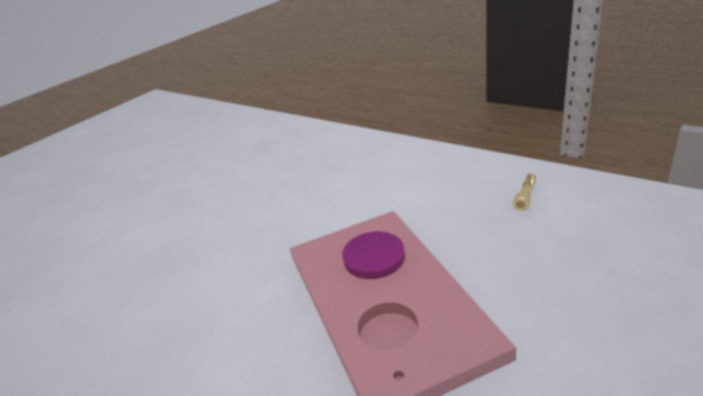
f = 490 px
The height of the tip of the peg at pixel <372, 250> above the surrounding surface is 0.7 centimeters.
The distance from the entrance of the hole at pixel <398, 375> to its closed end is 0.5 centimeters.
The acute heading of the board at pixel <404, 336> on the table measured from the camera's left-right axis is 68 deg.
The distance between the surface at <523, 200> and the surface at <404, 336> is 14.6 centimeters.
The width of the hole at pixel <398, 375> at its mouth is 0.6 centimeters.
